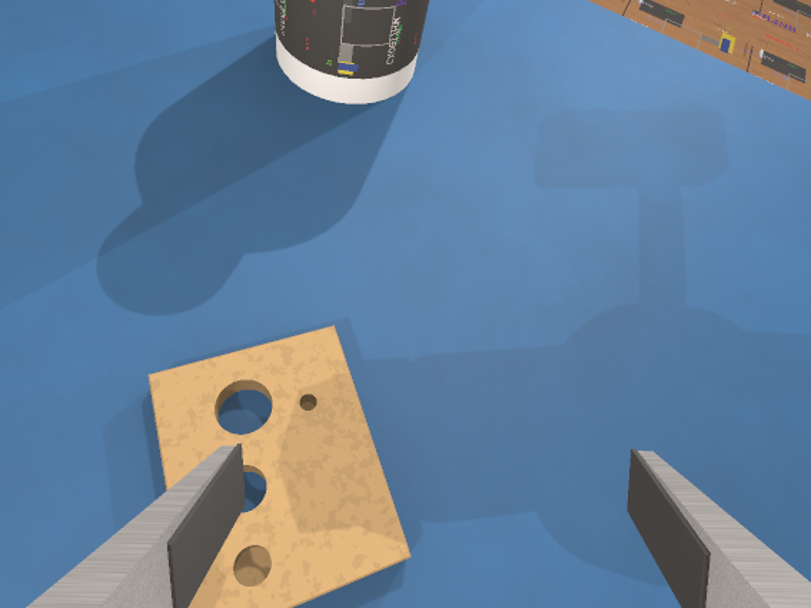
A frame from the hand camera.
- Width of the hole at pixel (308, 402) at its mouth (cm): 0.6 cm
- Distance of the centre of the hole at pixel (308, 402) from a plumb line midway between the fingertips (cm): 4.4 cm
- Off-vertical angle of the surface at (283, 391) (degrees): 90 deg
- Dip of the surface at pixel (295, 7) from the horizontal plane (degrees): 90 deg
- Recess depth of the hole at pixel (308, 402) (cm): 0.9 cm
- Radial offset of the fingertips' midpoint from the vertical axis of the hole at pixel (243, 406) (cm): 5.9 cm
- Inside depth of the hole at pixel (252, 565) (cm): 0.6 cm
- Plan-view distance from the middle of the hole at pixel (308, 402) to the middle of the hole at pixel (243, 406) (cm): 2.0 cm
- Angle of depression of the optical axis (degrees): 61 deg
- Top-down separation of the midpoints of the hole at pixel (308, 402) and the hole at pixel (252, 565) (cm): 4.7 cm
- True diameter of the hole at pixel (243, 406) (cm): 1.7 cm
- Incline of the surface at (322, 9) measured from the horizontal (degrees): 90 deg
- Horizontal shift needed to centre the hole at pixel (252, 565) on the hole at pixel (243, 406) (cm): 4.5 cm
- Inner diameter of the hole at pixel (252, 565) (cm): 1.0 cm
